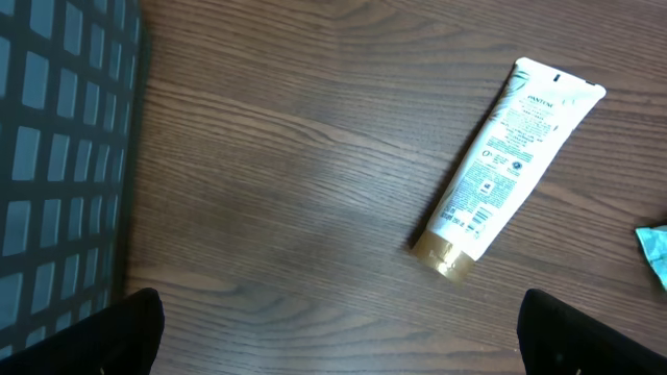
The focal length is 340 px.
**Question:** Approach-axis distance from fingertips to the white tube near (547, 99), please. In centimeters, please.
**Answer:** 22.3 centimeters from the fingertips.

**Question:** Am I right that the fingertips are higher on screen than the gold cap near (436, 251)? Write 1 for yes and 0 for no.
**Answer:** 0.

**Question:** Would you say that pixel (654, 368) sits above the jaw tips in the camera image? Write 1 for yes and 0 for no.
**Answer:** 0.

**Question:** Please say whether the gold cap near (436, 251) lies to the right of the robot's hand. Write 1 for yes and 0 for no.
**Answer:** 1

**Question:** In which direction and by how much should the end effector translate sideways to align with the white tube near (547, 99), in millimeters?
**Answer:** 183 millimeters right, approximately.

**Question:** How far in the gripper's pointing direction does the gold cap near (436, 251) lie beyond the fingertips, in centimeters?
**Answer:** Something like 15.4 centimeters.

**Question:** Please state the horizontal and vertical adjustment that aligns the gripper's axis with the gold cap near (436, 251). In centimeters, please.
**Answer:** Move the gripper 8.3 centimeters right and 9.4 centimeters down.

